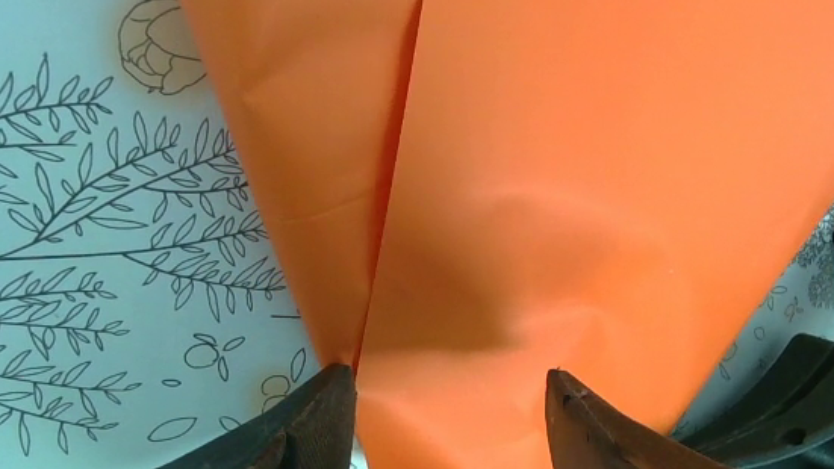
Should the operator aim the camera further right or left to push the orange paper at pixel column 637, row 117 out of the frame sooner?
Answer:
Left.
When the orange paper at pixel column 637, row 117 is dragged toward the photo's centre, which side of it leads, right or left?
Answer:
Left.
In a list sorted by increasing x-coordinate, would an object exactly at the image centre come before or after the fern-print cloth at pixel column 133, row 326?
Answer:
After.
